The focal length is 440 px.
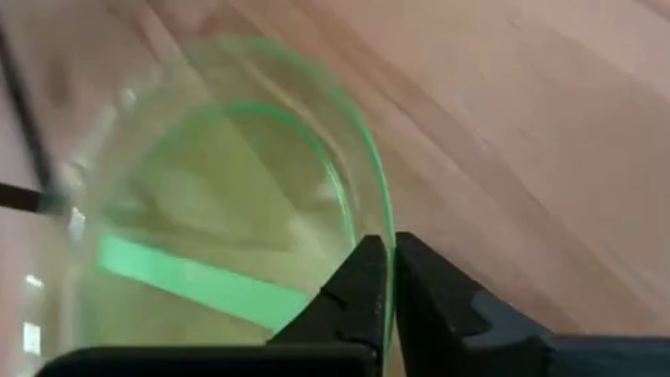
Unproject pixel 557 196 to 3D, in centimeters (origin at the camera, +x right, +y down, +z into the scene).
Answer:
(5.4, 0.2, 10.4)

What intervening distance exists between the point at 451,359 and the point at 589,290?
5.5cm

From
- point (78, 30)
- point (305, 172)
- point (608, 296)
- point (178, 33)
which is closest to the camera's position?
point (608, 296)

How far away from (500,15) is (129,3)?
180 millimetres

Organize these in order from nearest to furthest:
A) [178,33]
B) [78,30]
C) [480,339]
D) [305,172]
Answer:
[480,339] < [305,172] < [178,33] < [78,30]

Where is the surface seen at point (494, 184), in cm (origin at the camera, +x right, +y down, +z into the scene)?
(4.1, -0.1, 11.3)

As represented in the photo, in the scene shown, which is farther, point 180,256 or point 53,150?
point 53,150

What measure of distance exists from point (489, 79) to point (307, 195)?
0.063 m

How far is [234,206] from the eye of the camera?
0.149 m

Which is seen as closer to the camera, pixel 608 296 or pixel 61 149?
pixel 608 296

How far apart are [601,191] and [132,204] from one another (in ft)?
0.522

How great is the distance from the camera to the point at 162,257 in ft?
0.522

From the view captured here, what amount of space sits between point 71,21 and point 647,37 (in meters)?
0.266

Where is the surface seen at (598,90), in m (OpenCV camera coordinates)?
(0.065, -0.024, 0.106)

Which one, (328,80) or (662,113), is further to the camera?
(328,80)

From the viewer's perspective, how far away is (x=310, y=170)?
0.140 m

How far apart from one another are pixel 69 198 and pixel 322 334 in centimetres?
17.7

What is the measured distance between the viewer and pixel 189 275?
0.495ft

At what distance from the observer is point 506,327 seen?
62 millimetres

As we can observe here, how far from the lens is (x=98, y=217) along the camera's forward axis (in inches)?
7.16

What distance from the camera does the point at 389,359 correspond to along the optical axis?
0.114 meters

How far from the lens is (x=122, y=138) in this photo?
18.7 cm

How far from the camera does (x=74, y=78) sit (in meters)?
0.222
